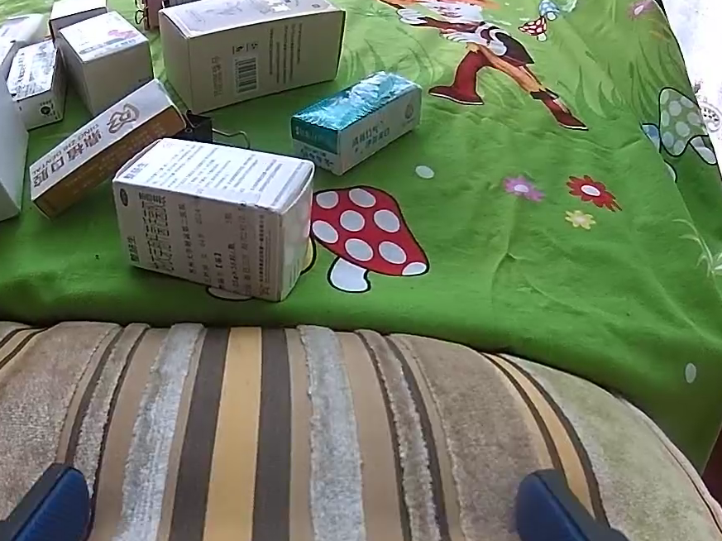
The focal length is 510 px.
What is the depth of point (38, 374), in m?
0.139
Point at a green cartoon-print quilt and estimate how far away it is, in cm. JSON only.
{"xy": [553, 193], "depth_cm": 25.2}
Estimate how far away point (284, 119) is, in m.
0.268
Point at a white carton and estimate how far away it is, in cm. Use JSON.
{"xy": [218, 216], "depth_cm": 16.8}
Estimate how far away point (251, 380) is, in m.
0.136
